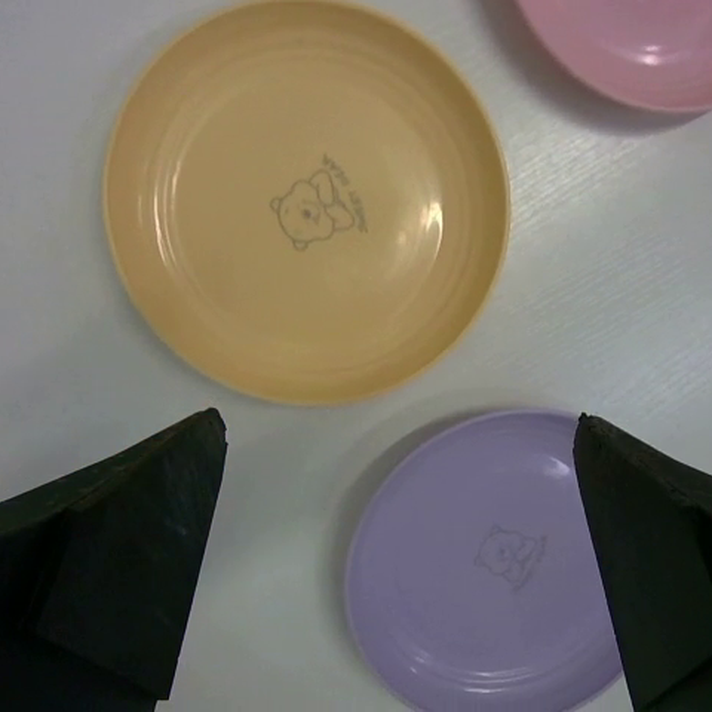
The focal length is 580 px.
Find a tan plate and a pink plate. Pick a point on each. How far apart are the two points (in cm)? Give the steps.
Tan plate: at (307, 203), depth ≈ 30.5 cm
Pink plate: at (659, 55), depth ≈ 32.3 cm
Offset in the image plane ≈ 21.2 cm
Depth offset = 32.3 - 30.5 = 1.8 cm
Total distance = √(offset in the image plane² + depth offset²) = √(21.2² + 1.8²) = 21.3 cm
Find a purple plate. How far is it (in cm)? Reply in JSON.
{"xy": [475, 600], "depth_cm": 35.4}
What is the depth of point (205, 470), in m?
0.132
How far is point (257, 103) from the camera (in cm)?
29.2
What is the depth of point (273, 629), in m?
0.339
